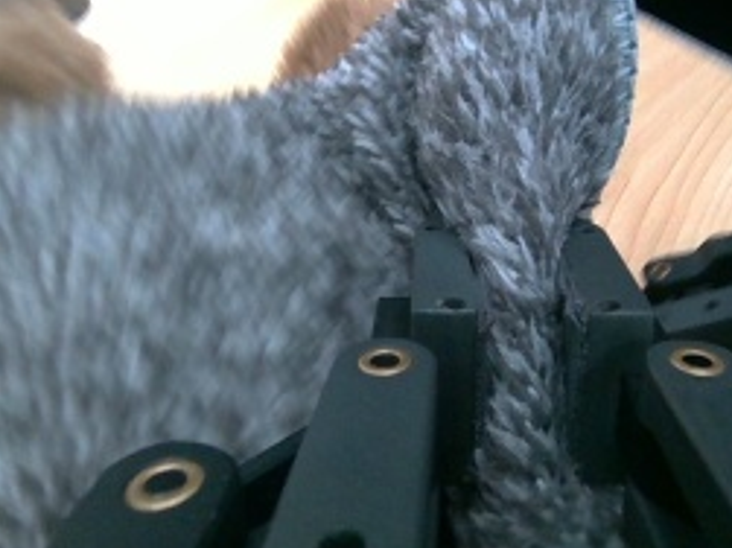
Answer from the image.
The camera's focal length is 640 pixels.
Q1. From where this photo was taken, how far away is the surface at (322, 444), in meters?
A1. 0.064 m

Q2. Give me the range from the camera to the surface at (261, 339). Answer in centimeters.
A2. 11.6 cm

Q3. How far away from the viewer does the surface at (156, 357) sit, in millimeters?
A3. 114 mm

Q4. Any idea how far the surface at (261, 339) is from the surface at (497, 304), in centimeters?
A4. 4.6 cm

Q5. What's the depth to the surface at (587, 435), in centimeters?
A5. 8.3 cm

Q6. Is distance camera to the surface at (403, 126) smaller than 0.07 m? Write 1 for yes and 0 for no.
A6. 0

